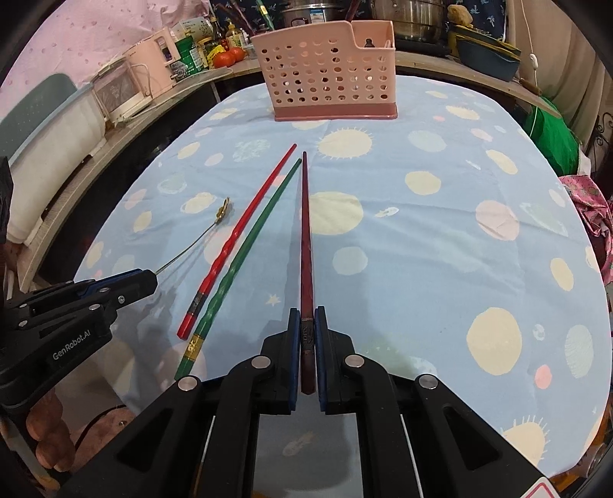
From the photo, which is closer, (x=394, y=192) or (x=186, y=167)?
(x=394, y=192)

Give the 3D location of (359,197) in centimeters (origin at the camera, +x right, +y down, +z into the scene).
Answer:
(4.4, -5.2, 19.9)

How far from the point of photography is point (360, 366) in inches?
2.84

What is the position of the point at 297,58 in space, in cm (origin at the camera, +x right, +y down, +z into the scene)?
(-1.4, -25.6, 22.6)

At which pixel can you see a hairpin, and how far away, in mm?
[222, 212], 214 mm

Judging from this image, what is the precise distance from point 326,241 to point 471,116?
0.34 meters

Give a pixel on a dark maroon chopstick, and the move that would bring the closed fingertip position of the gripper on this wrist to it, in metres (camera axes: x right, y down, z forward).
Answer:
[305, 230], offset (-0.003, -0.056, 0.046)

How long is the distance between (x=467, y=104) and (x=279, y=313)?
47.4 cm

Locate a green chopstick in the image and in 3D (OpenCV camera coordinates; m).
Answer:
(243, 251), at (-0.052, -0.004, 0.186)

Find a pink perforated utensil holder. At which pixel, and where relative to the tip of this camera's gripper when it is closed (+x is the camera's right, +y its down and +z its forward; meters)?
(326, 69), offset (0.022, -0.277, 0.103)

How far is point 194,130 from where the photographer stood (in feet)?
1.26

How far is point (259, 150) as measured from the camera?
0.904 ft

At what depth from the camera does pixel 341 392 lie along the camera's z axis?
2.58 inches

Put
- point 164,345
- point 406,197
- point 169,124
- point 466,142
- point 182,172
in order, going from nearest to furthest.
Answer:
point 164,345 → point 406,197 → point 466,142 → point 182,172 → point 169,124

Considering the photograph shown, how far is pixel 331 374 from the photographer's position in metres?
0.07

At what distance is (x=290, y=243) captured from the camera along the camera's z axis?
0.18 metres

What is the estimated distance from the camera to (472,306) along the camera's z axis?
0.13m

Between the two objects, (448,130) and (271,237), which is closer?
(271,237)

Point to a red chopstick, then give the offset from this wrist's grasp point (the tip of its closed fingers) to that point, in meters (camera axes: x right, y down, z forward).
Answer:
[240,223], offset (-0.062, -0.067, 0.075)

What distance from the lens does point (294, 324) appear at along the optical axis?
10.3 cm

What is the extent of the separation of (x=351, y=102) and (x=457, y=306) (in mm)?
281

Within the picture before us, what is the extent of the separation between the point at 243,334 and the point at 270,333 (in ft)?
0.06
